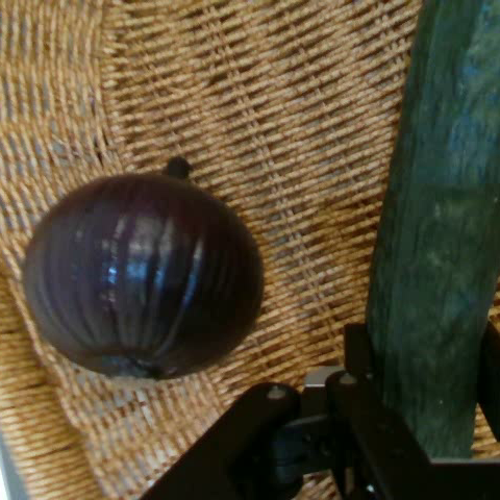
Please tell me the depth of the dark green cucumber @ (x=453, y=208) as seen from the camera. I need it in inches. 6.9in
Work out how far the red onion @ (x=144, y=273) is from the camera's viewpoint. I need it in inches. 7.6in
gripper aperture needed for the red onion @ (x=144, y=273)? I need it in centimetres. 7.6cm
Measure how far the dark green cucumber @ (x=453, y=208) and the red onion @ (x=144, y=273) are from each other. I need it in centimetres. 9.3cm
